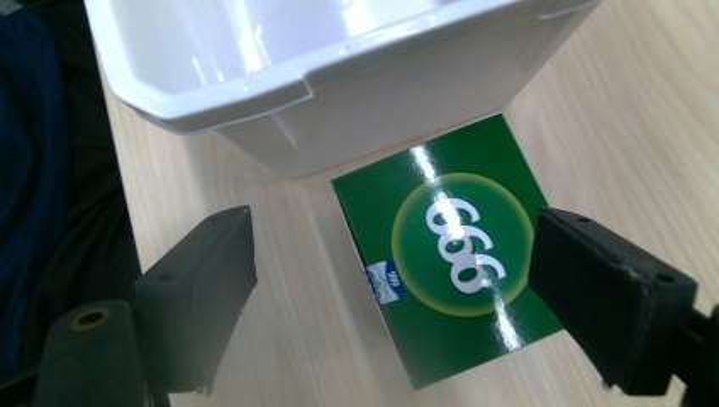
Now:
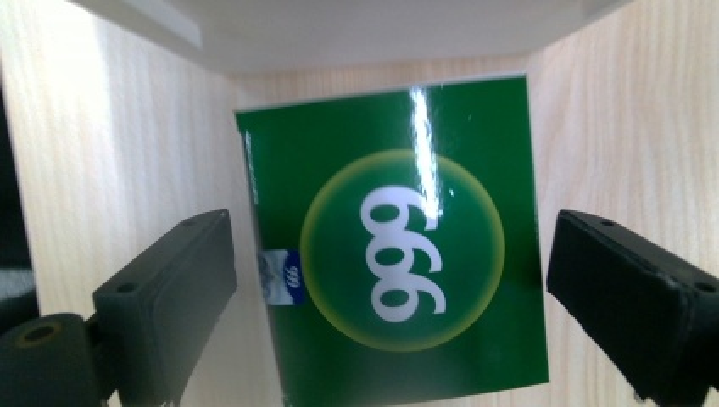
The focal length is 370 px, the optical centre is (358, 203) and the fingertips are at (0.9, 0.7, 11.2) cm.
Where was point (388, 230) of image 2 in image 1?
[448, 229]
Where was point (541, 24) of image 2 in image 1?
[502, 84]
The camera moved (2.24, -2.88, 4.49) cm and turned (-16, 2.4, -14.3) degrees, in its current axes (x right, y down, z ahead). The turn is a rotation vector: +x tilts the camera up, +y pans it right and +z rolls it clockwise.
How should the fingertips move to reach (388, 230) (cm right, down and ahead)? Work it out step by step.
In image 1: (448, 229)
Lens distortion: small
Corrected for the turn = (448, 229) rotated by (16, -2.4, 14.3) degrees = (436, 146)
Disparity in y = 146 − 230 = -84 px
Pixels from centre = 146 − 203 = -57 px
Depth = (focal length × move down − pixels from centre × move ahead) / disparity = (370 × (-2.88) − (-57) × 4.49) / (-84) = (-1065.6 − (-255.93)) / (-84) = -809.67 / (-84) = 9.6 cm
Right of the camera = (x − centre x) × depth / focal length = (388 − 358) × 9.6 / 370 = 0.8 cm
Down from the camera = (y − centre y) × depth / focal length = (230 − 203) × 9.6 / 370 = 0.7 cm
From the fingertips = (right, down, depth) − fingertips = (0.8, 0.7, 9.6) − (0.9, 0.7, 11.2) = (-0.1, 0.0, -1.6) cm
Would the fingertips close on that exact spot? yes
